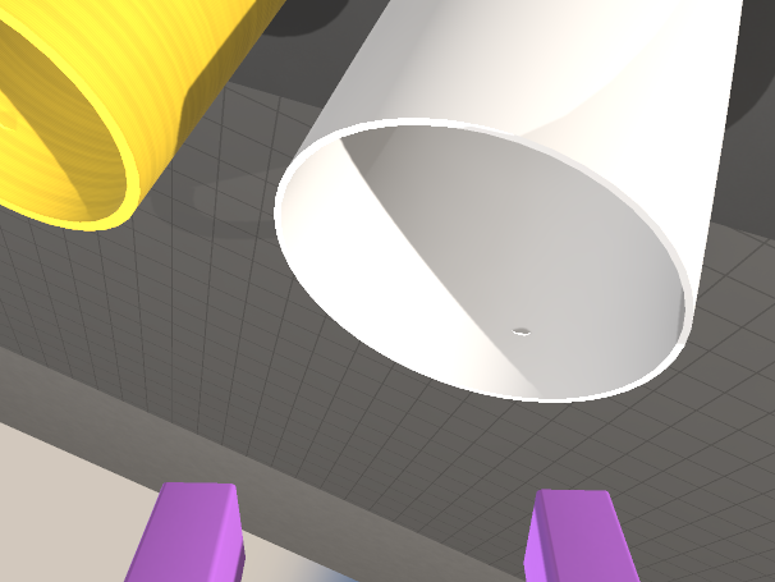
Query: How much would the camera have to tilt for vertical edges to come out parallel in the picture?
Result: 32 deg
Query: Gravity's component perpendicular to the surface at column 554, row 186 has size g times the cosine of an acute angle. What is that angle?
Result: 89 deg
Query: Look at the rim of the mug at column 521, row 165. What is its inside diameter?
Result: 8 cm
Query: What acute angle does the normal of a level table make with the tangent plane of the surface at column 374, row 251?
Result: 0 deg
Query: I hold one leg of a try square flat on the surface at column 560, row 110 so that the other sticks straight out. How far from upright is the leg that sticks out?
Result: 90 deg
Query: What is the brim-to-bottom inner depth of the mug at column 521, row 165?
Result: 10 cm
